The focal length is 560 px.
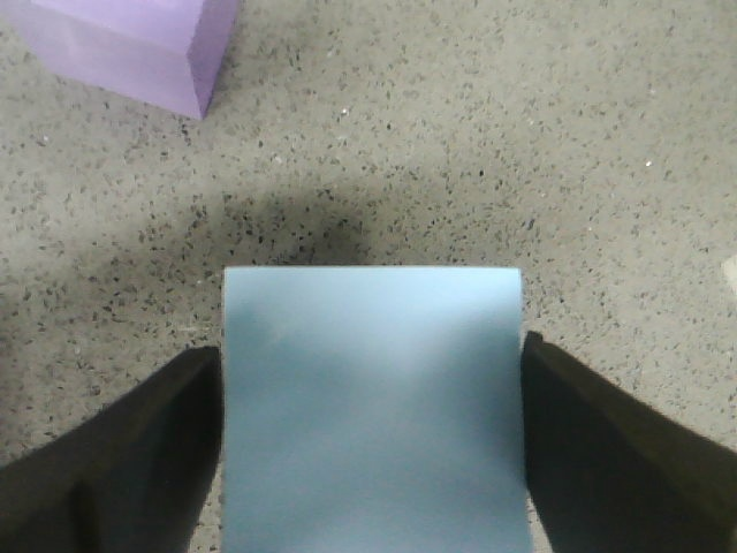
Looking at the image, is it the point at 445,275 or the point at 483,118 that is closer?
the point at 445,275

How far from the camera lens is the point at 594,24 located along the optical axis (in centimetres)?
27.1

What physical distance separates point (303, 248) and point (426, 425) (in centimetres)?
13.1

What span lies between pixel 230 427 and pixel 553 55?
231mm

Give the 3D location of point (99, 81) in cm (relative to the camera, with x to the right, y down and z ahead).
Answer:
(-10.1, -6.3, 21.2)

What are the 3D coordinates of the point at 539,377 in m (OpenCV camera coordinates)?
(0.031, 0.023, 0.104)

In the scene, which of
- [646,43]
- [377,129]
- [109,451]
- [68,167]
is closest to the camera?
[109,451]

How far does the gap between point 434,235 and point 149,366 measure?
125 mm

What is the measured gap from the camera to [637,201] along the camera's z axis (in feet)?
0.869

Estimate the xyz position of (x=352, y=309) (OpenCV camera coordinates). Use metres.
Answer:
(-0.003, 0.011, 0.110)

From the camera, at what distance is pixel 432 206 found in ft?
0.799

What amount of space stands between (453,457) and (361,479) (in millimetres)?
18

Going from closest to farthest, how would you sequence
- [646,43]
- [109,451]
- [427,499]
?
1. [109,451]
2. [427,499]
3. [646,43]

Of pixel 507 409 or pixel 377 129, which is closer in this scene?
pixel 507 409

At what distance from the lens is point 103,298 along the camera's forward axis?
0.694 ft

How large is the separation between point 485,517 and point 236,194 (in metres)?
0.158

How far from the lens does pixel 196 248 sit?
0.724 feet

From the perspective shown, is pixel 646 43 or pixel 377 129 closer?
pixel 377 129

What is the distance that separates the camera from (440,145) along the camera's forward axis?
0.248m

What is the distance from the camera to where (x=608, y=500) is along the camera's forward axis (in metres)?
0.081

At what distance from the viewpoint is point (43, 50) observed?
0.196 meters

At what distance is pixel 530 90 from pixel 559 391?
19.5cm

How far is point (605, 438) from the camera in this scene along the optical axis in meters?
0.083
